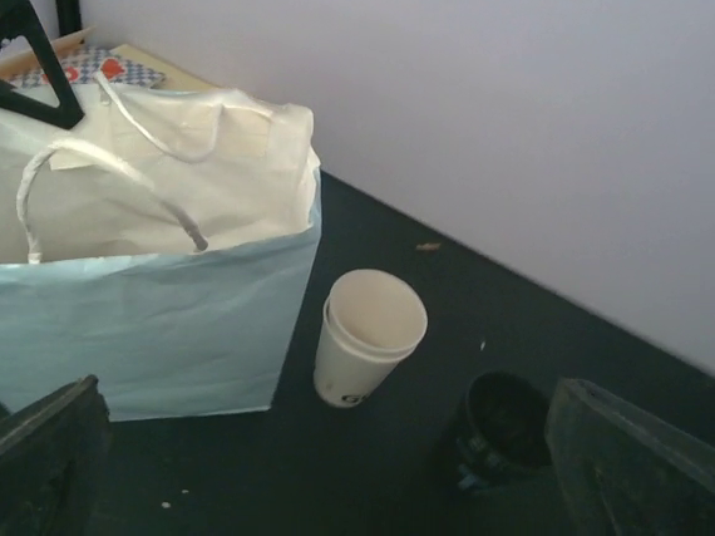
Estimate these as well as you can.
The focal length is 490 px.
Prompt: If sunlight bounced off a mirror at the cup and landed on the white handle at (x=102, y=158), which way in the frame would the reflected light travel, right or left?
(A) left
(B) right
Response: (A)

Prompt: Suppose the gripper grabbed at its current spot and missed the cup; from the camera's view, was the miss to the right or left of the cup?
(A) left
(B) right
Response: (A)

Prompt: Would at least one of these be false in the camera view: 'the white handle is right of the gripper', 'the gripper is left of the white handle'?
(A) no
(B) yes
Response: (B)

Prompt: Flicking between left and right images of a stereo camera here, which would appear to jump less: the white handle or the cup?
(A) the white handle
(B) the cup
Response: (B)

